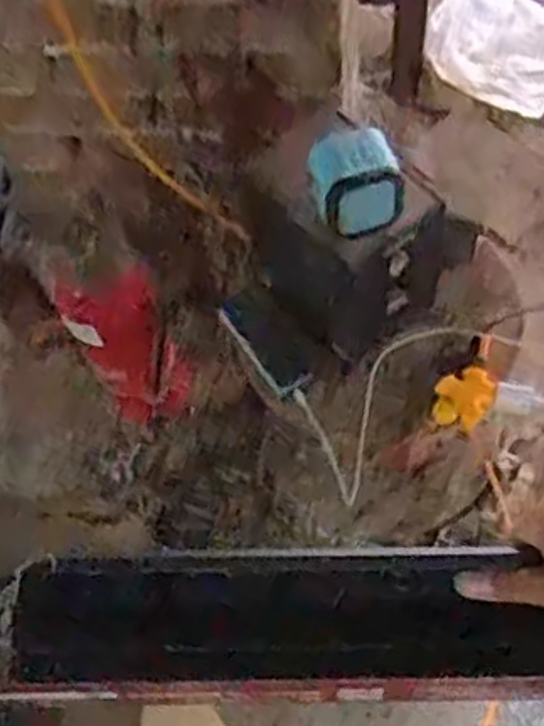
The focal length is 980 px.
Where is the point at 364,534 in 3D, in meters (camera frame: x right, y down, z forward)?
(0.152, 0.281, 1.581)

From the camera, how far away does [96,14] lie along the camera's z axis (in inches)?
52.73

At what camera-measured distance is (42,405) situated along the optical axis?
6.232ft

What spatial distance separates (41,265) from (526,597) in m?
1.191

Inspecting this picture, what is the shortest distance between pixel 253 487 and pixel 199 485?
9.2 cm

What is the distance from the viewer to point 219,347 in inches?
64.90

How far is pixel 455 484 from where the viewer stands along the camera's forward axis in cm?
161.5

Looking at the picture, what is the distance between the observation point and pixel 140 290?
1.595 metres

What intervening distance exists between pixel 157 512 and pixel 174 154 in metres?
0.557

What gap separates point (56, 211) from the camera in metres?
1.524

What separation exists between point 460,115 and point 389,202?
1157mm

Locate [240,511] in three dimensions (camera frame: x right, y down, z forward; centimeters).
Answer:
(-5.3, 24.4, 159.9)

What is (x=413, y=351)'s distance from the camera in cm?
136.5

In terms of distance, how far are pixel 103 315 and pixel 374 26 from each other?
91.4 cm

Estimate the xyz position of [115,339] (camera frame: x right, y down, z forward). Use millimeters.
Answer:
(-250, -30, 1637)

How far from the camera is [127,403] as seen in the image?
5.712ft

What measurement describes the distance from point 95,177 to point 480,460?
2.432ft

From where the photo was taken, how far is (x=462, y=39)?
7.379 feet
